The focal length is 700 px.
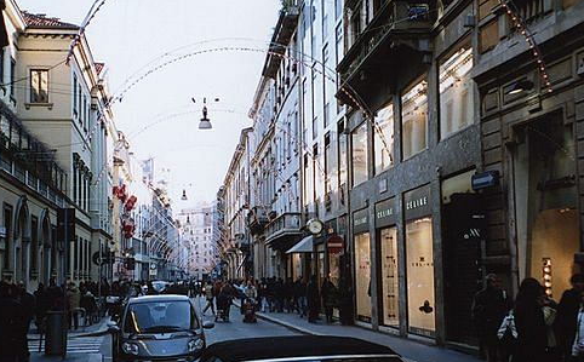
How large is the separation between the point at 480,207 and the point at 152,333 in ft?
27.1

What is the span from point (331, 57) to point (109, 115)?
3516 cm

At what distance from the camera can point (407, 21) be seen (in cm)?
2002

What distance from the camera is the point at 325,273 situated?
31.5m

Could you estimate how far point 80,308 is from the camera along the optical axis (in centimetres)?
2895

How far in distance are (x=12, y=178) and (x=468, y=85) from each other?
52.5 feet

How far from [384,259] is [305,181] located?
16.6 m

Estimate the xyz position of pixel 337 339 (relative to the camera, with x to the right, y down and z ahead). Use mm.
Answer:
(340, 1194, 5276)

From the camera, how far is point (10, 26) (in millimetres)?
34733

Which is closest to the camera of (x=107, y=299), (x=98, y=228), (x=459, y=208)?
(x=459, y=208)

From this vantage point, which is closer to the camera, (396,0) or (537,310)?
(537,310)

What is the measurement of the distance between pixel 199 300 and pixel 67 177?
18.8m

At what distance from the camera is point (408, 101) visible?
22.3 meters

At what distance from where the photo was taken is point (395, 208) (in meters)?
22.9

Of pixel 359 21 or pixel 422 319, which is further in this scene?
pixel 359 21

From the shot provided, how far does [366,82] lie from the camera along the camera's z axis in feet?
80.1

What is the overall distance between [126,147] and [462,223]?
6472 cm

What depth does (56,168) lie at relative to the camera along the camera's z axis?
3758 cm

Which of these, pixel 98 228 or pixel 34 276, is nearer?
pixel 34 276

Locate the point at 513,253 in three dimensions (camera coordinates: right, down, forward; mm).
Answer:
(4688, 1562, 15353)

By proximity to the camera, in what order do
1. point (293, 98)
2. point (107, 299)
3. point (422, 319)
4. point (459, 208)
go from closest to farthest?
point (459, 208)
point (422, 319)
point (107, 299)
point (293, 98)

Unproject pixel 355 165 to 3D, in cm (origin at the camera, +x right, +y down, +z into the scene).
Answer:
(251, -61, 2839)

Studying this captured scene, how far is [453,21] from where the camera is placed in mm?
18745
